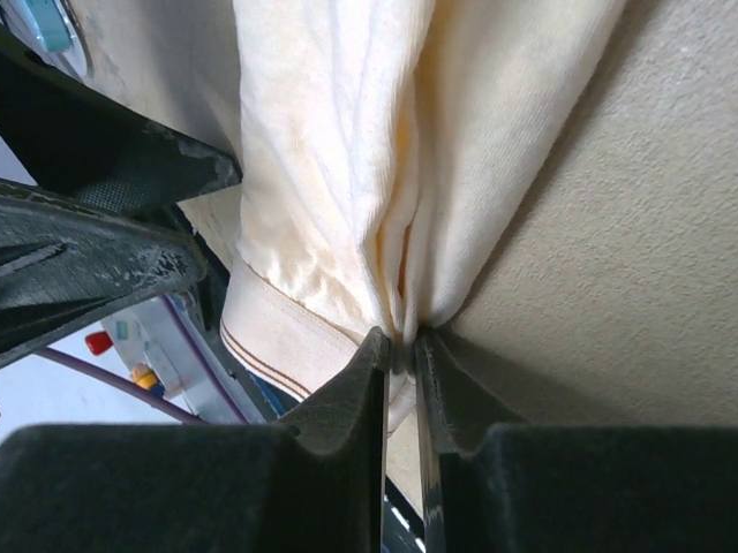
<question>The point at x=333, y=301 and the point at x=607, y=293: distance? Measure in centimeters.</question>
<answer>8.0 cm.</answer>
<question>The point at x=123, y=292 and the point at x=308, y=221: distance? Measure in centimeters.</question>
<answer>5.7 cm.</answer>
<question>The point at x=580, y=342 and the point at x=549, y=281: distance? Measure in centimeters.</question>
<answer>1.5 cm.</answer>
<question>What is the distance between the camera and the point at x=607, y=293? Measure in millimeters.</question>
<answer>91 mm.</answer>
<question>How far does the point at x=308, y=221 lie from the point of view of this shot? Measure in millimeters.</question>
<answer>147 mm.</answer>
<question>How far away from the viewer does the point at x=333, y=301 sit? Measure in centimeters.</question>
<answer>14.9 cm.</answer>
